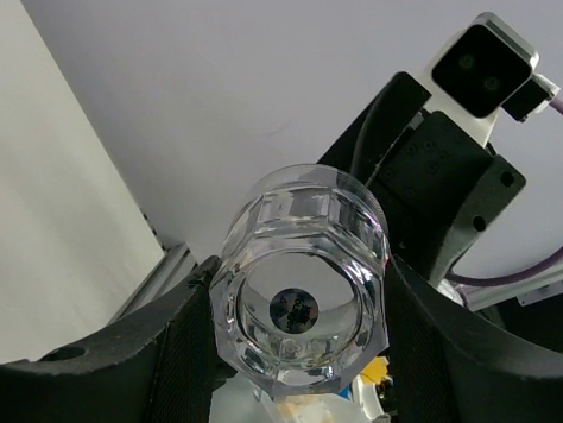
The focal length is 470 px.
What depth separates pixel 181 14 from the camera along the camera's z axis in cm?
70.0

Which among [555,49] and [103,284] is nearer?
[103,284]

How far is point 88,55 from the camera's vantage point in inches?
28.74

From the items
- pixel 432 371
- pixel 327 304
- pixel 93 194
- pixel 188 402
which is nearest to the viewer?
pixel 432 371

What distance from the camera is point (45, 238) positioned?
0.514 metres

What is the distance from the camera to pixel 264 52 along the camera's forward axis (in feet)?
2.321

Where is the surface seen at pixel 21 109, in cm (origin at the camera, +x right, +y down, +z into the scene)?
(-30.8, -12.1, 56.3)

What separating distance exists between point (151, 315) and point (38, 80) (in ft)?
2.053

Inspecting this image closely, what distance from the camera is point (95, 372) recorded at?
0.065 m

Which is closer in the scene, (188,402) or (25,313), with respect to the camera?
(188,402)

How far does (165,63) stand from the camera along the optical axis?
726mm

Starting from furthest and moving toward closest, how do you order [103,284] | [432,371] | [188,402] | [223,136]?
1. [223,136]
2. [103,284]
3. [188,402]
4. [432,371]

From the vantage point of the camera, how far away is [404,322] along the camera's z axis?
10.9cm

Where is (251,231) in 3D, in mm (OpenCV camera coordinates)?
(-9, 6, 135)

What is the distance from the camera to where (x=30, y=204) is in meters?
0.513

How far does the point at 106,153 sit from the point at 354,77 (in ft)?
1.287

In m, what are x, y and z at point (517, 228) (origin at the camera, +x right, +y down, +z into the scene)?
(0.400, 0.029, 0.766)

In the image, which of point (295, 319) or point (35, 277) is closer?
point (295, 319)

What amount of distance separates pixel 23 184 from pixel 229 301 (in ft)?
1.545

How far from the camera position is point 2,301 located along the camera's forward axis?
0.432 m

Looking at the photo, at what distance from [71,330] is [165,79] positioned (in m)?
0.410

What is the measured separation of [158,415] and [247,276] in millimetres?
47

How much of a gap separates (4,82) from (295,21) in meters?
0.392
